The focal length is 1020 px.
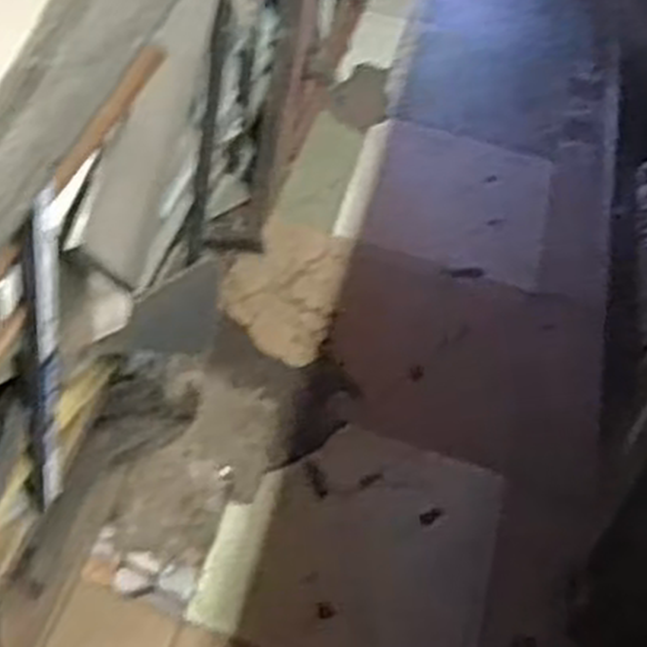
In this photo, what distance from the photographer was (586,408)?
1.66m

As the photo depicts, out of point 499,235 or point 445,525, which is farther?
point 499,235

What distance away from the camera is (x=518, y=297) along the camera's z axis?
1978 millimetres

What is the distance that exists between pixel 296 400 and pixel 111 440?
36.9 centimetres

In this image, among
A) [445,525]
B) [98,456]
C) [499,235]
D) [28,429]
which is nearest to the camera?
[28,429]

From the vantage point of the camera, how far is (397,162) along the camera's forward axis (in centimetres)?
213.4

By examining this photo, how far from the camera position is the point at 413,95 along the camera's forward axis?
2.31 meters

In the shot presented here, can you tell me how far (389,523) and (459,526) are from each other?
4.00 inches

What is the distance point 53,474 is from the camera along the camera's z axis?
104.6cm

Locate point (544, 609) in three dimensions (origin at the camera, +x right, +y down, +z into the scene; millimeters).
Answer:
(300, 387, 1560)

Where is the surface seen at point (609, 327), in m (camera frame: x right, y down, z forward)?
(0.454, -0.004, 1.732)

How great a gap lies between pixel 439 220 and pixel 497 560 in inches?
28.50

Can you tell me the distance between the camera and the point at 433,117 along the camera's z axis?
2.25 meters

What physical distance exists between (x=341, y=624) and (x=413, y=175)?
0.93m

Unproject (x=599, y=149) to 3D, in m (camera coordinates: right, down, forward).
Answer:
(0.564, -0.365, 2.151)

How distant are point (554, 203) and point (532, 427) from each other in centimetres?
60.4

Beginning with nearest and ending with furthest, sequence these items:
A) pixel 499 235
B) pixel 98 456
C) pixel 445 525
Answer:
pixel 98 456 → pixel 445 525 → pixel 499 235

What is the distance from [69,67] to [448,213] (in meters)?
1.47

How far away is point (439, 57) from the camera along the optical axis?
2.46 m

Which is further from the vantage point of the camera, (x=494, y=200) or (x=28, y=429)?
(x=494, y=200)

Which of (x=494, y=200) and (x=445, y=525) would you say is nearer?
(x=445, y=525)

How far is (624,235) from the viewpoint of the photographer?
1.89m

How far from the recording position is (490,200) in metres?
2.04
